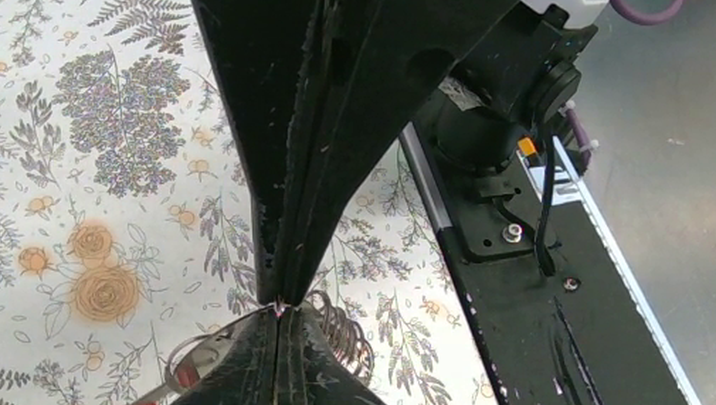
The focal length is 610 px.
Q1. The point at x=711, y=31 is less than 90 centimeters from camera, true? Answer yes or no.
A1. yes

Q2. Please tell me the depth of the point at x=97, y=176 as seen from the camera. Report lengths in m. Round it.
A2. The camera is 0.43 meters from the point at x=97, y=176.

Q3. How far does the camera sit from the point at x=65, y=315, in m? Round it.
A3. 0.37 meters.

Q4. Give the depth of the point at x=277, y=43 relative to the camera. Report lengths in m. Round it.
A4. Close to 0.09 meters.

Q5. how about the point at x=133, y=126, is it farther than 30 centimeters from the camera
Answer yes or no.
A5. yes

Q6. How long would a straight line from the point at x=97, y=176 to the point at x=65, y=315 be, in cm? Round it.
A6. 11 centimeters or so.

